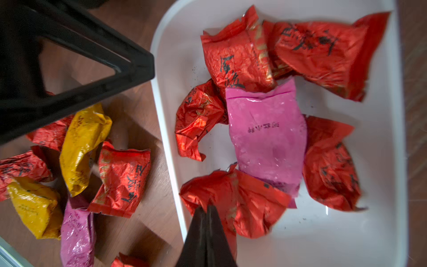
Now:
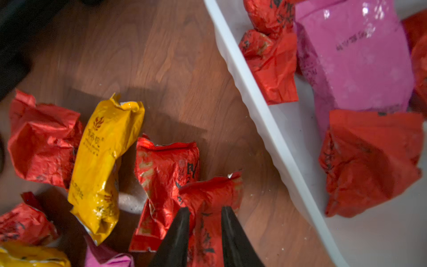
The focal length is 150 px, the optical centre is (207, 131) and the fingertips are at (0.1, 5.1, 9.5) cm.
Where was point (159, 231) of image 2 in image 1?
[111, 203]
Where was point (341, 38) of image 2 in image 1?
[256, 123]
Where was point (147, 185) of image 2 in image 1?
[103, 175]
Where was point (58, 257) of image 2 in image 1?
[48, 196]
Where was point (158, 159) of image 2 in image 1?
[115, 159]
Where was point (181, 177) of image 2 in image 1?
[131, 173]
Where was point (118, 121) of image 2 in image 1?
[90, 128]
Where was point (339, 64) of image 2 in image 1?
[247, 142]
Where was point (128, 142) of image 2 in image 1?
[95, 143]
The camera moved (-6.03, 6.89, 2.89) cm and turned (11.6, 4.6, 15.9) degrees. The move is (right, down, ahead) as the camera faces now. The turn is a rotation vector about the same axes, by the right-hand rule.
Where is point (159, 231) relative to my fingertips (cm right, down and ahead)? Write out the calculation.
Same point in image 1: (111, 203)
Lens distortion: small
With the camera's turn undone = (111, 203) rotated by (-11.6, -4.6, -15.9) degrees = (110, 283)
Disparity in y = 283 - 231 = 52 px
Pixels from centre = 283 - 131 = 152 px
Depth = (focal length * move down - pixels from centre * move ahead) / disparity = (150 * 6.89 - 152 * 2.89) / 52 = (1033.5 - 439.28) / 52 = 594.22 / 52 = 11.4 cm
Right of the camera ≈ -3.6 cm
Down from the camera ≈ 7.1 cm
From the fingertips = (right, down, depth) - fingertips = (-3.6, 7.1, 11.4) - (0.1, 5.1, 9.5) = (-3.7, 2.0, 1.9) cm
Between the fingers? no
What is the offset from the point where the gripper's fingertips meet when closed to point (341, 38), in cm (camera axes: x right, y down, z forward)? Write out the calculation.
Same point in image 1: (256, 123)
Lens distortion: small
With the camera's turn undone = (256, 123) rotated by (-11.6, -4.6, -15.9) degrees = (243, 142)
Disparity in y = 142 - 38 = 104 px
Pixels from centre = 142 - 131 = 11 px
Depth = (focal length * move down - pixels from centre * move ahead) / disparity = (150 * 6.89 - 11 * 2.89) / 104 = (1033.5 - 31.79) / 104 = 1001.71 / 104 = 9.6 cm
Right of the camera ≈ 8.7 cm
Down from the camera ≈ -5.6 cm
From the fingertips = (right, down, depth) - fingertips = (8.7, -5.6, 9.6) - (0.1, 5.1, 9.5) = (8.6, -10.7, 0.1) cm
Between the fingers? no
